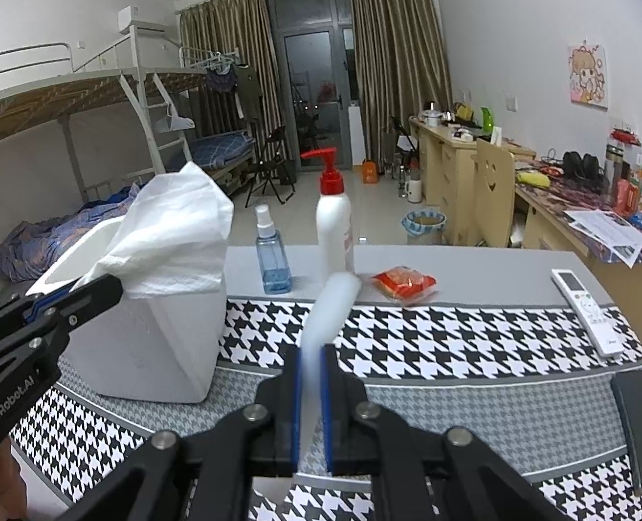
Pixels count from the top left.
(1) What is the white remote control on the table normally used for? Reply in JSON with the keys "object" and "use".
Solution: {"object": "remote control", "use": "operating an appliance from a distance"}
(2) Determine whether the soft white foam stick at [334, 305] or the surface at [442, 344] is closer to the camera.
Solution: the soft white foam stick at [334, 305]
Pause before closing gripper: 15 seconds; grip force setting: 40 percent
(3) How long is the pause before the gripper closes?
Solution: The pause before the gripper closes is 15 seconds.
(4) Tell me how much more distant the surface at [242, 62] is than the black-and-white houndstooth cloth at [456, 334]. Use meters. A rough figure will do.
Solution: about 2.79 m
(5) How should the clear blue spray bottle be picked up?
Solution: Grip it gently around the middle of its body and keep it upright, without pressing the top.
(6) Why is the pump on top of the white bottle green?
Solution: The pump on top of the white bottle is red, not green.
